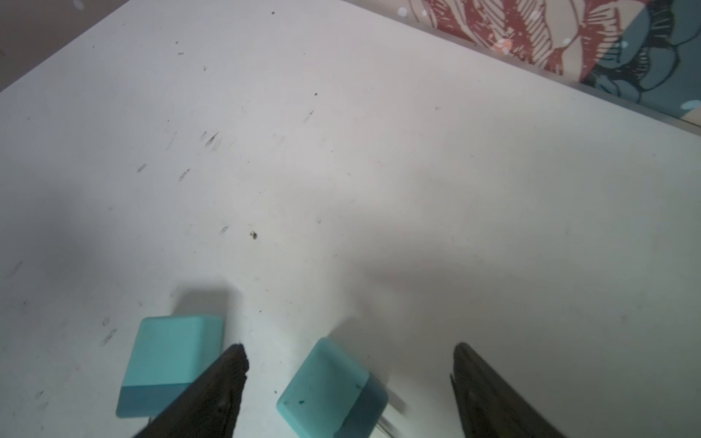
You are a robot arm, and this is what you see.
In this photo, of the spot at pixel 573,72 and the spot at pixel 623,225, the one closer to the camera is the spot at pixel 623,225.
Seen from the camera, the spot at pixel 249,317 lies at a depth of 16 cm.
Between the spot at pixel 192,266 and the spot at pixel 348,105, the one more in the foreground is the spot at pixel 192,266.
